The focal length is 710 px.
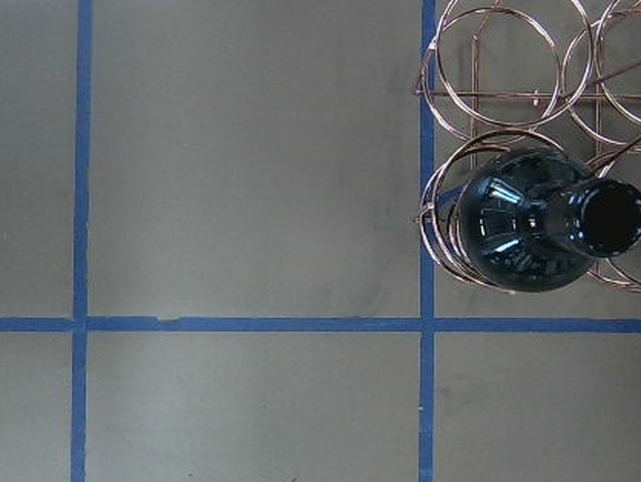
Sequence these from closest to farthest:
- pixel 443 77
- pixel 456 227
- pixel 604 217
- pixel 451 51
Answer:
pixel 604 217 → pixel 456 227 → pixel 443 77 → pixel 451 51

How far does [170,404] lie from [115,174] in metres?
0.166

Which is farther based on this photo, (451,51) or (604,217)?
(451,51)

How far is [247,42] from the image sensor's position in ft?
1.644

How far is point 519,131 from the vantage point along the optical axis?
1.532 ft

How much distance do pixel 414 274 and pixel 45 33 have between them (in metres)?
0.310

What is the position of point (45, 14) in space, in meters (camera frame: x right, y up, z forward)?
(-0.193, 0.159, 0.508)

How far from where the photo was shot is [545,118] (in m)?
0.434

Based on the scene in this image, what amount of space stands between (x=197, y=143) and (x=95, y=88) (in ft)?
0.266

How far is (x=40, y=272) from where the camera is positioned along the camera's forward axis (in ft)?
1.658

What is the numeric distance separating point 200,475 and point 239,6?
32.8cm

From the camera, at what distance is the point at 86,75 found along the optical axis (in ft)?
1.661

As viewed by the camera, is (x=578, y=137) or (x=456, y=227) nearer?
(x=456, y=227)

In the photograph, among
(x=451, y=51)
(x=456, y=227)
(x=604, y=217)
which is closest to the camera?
(x=604, y=217)

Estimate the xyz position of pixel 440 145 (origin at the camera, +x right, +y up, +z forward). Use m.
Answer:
(0.084, 0.067, 0.494)

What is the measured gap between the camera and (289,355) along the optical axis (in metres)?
0.495

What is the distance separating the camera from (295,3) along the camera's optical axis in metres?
0.500

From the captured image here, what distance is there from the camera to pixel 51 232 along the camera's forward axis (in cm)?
50.5

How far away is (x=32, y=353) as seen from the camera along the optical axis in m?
0.504

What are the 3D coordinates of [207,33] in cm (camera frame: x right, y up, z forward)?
(-7.9, 14.6, 50.3)

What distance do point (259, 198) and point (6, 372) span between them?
0.704 feet

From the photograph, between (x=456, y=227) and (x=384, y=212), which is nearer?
(x=456, y=227)

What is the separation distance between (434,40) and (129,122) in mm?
218
